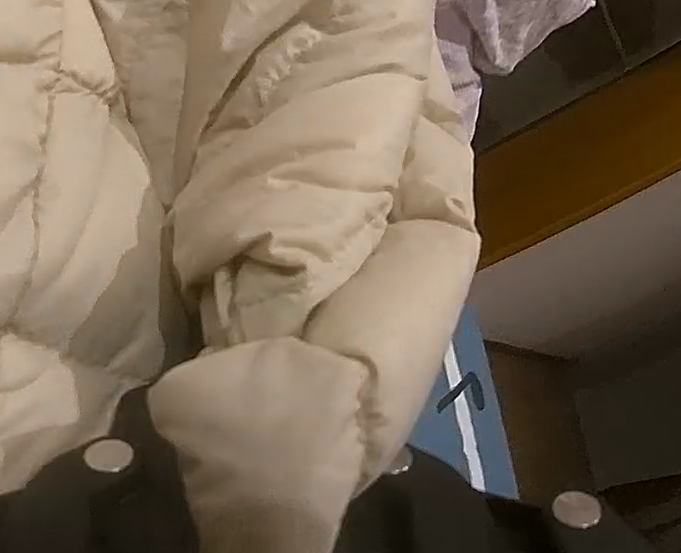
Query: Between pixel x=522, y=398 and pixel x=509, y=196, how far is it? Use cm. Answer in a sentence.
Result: My estimate is 162cm.
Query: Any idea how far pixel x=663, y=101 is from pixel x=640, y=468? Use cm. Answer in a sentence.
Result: I get 351cm.
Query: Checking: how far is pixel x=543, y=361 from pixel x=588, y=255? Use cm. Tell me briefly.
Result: About 190cm.
